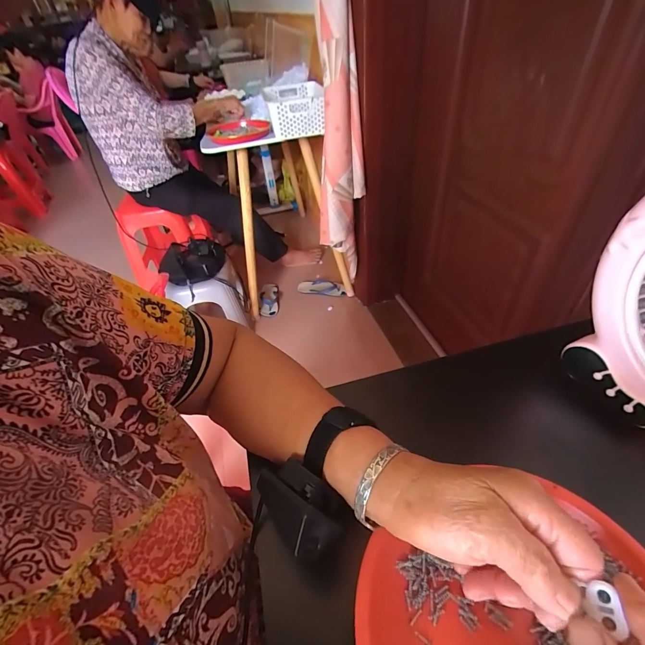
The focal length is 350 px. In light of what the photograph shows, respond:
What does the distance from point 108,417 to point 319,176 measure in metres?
1.29

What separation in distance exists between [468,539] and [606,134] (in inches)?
28.63

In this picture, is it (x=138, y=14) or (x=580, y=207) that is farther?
(x=138, y=14)

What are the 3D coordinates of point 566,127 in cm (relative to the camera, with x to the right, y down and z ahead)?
(45.9, -36.7, 65.3)

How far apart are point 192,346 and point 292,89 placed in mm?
1331

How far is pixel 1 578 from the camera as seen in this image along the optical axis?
0.482 ft

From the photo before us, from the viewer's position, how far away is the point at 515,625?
8.81 inches

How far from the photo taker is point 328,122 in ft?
3.61

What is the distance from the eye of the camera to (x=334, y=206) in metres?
1.21

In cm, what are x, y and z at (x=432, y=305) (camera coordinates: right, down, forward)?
(45.7, -7.1, 143.7)

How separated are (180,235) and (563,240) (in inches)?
53.99

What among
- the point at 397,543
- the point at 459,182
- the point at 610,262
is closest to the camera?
the point at 397,543

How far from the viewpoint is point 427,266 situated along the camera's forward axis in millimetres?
1454

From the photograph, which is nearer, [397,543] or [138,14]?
[397,543]

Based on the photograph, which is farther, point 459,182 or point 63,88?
point 63,88

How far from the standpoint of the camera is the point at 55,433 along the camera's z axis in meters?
0.18

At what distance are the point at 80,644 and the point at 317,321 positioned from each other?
1.51 metres

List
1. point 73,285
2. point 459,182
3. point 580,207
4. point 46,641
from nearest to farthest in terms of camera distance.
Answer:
point 46,641
point 73,285
point 580,207
point 459,182

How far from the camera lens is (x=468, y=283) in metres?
1.20

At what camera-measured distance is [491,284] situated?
1.10 m

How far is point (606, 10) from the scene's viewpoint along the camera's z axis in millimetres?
502

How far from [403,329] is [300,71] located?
3.754 ft

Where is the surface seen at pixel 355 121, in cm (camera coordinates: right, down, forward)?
(10.3, -62.8, 108.4)
